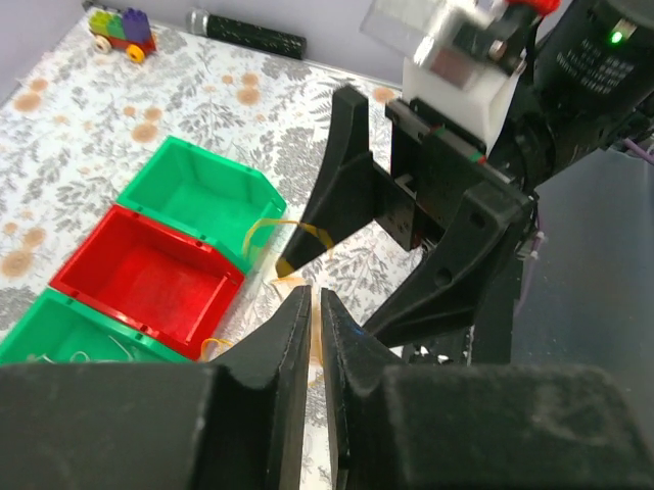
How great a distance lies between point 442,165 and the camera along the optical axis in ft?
0.622

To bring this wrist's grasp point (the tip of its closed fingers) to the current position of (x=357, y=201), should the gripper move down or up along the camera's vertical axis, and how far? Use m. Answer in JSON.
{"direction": "up", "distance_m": 0.048}

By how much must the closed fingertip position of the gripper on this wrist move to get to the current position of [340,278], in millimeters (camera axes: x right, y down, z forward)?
(32, 23, 407)

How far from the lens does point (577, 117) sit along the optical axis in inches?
8.06

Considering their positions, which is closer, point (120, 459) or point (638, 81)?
point (120, 459)

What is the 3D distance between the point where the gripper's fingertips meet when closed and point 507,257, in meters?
0.095

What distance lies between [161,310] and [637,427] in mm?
538

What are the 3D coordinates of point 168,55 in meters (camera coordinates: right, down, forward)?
(-0.272, -0.349, 0.717)

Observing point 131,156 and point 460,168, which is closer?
point 460,168

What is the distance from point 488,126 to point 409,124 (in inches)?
1.79

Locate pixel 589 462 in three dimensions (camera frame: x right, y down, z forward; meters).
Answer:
(0.020, 0.016, 0.030)

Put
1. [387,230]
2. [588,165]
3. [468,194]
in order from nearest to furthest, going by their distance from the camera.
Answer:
[468,194] < [387,230] < [588,165]

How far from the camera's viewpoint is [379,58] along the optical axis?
0.750m

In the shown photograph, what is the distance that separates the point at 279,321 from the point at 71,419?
0.251 ft

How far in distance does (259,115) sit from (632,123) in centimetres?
53.8

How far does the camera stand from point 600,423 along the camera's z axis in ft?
0.103

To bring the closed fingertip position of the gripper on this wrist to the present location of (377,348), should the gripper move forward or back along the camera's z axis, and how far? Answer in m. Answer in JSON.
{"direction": "back", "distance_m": 0.060}

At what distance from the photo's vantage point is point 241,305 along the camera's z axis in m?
0.528

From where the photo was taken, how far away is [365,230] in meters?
0.593

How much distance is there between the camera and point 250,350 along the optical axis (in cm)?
8.6

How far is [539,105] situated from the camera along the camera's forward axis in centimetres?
21.2

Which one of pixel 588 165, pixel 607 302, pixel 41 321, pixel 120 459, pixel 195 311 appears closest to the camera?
pixel 120 459

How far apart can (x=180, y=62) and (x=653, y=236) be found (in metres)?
0.844

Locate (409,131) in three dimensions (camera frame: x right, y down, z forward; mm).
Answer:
(47, -61, 207)

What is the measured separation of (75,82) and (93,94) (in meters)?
0.046

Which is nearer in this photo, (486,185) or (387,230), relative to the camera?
(486,185)

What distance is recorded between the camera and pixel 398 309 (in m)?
0.201
